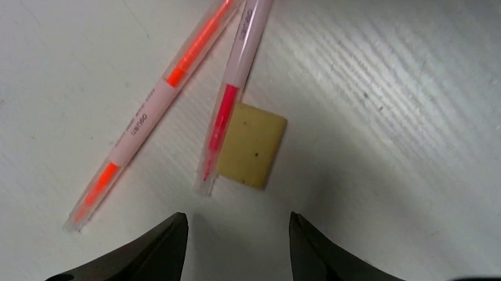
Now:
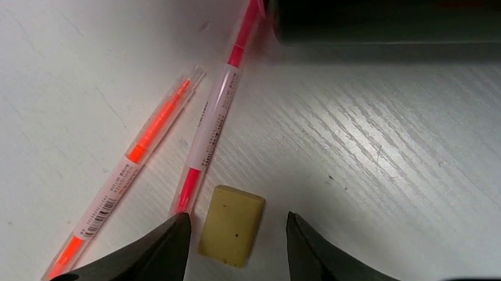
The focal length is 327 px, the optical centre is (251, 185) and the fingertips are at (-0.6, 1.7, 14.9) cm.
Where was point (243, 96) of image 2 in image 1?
[281, 5]
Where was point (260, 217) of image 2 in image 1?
[281, 137]
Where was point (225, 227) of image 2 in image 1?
[245, 145]
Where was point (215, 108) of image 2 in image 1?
[252, 23]
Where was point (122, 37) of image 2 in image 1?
out of view
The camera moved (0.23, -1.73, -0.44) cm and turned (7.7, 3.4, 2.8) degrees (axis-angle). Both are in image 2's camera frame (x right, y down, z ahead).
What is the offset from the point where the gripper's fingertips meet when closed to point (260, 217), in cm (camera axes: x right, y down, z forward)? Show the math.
Same point in image 1: (281, 137)
Lens distortion: small
Corrected for the turn = (281, 137) rotated by (-7.7, -3.4, -2.8) degrees = (260, 180)
Parallax in y = 180 - 217 = -37 px
Pixels from centre = 180 - 185 = -5 px
Depth = (focal length * move down - pixels from centre * move ahead) / parallax = (327 * (-1.73) - (-5) * (-0.44)) / (-37) = (-565.71 - 2.2) / (-37) = -567.91 / (-37) = 15.3 cm
Right of the camera = (x - centre x) * depth / focal length = (260 - 251) * 15.3 / 327 = 0.4 cm
Down from the camera = (y - centre y) * depth / focal length = (217 - 185) * 15.3 / 327 = 1.5 cm
From the fingertips = (right, down, depth) - fingertips = (0.4, 1.5, 15.3) - (-0.6, 1.7, 14.9) = (1.0, -0.2, 0.4) cm
Would closing now pinch that exact spot? yes
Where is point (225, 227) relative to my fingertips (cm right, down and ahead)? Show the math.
Same point in image 1: (245, 145)
Lens distortion: small
Corrected for the turn = (245, 145) rotated by (-7.7, -3.4, -2.8) degrees = (225, 190)
Parallax in y = 190 - 227 = -37 px
Pixels from centre = 190 - 185 = 5 px
Depth = (focal length * move down - pixels from centre * move ahead) / parallax = (327 * (-1.73) - 5 * (-0.44)) / (-37) = (-565.71 - (-2.2)) / (-37) = -563.51 / (-37) = 15.2 cm
Right of the camera = (x - centre x) * depth / focal length = (225 - 251) * 15.2 / 327 = -1.2 cm
Down from the camera = (y - centre y) * depth / focal length = (227 - 185) * 15.2 / 327 = 2.0 cm
From the fingertips = (right, down, depth) - fingertips = (-1.2, 2.0, 15.2) - (-0.6, 1.7, 14.9) = (-0.6, 0.3, 0.3) cm
Would closing now pinch that exact spot? yes
